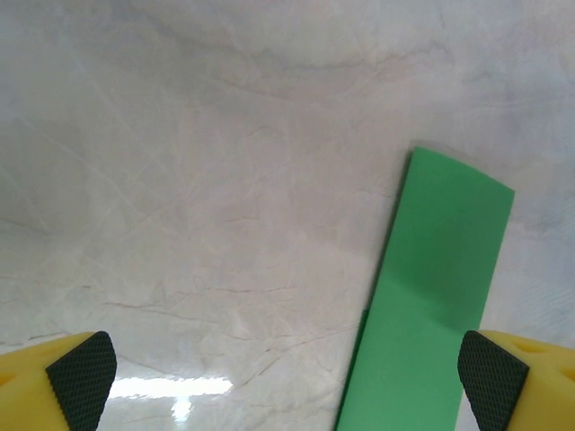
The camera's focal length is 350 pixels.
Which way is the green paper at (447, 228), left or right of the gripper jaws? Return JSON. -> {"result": "right"}
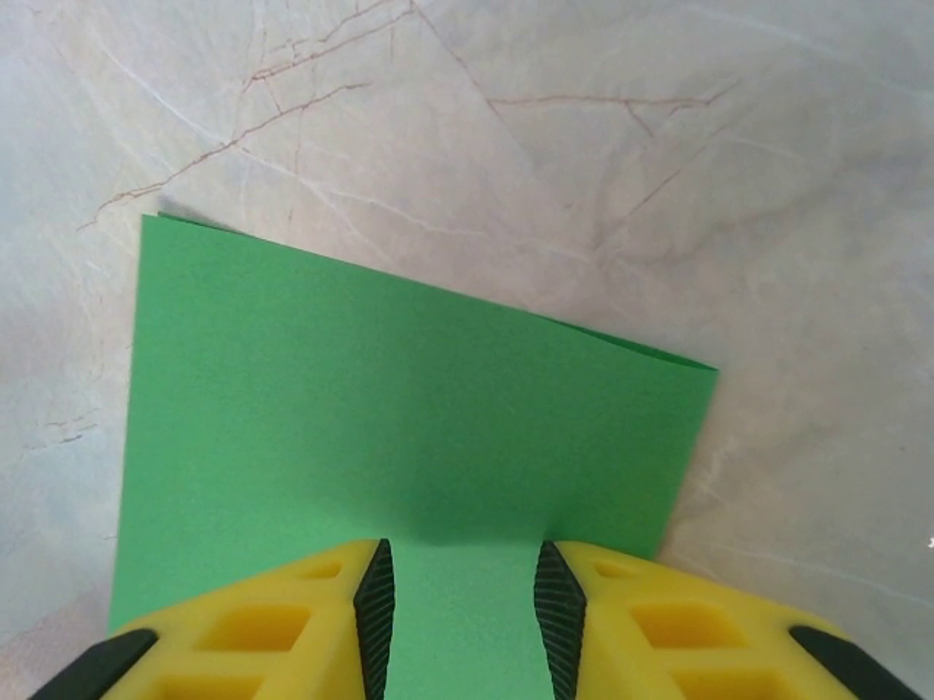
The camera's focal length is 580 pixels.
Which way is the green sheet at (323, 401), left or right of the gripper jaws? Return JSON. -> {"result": "left"}
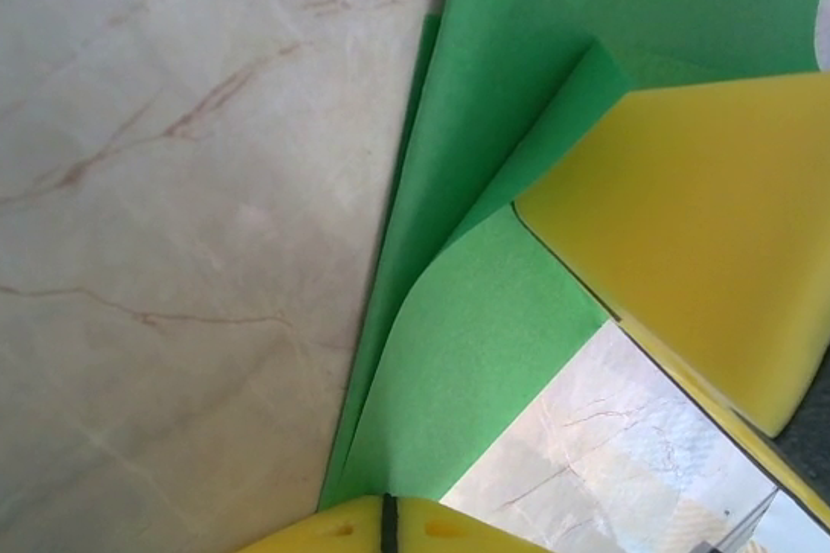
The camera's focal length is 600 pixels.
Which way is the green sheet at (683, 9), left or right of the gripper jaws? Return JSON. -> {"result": "right"}
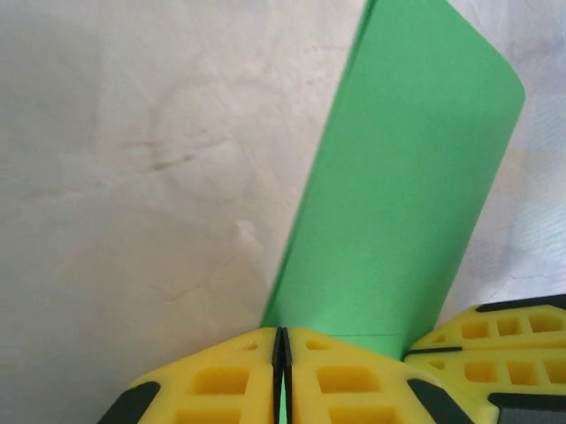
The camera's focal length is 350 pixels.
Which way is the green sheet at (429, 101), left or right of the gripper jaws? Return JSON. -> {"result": "right"}
